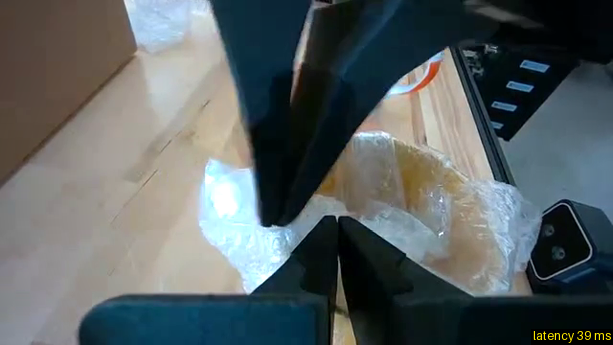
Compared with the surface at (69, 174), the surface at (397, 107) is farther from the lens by 0.10 meters.
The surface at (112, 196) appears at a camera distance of 0.21 meters.
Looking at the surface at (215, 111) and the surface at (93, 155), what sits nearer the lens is the surface at (93, 155).
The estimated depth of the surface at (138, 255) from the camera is 0.19 meters.
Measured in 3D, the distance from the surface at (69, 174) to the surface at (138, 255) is 0.09 meters.
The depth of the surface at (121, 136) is 0.25 meters.
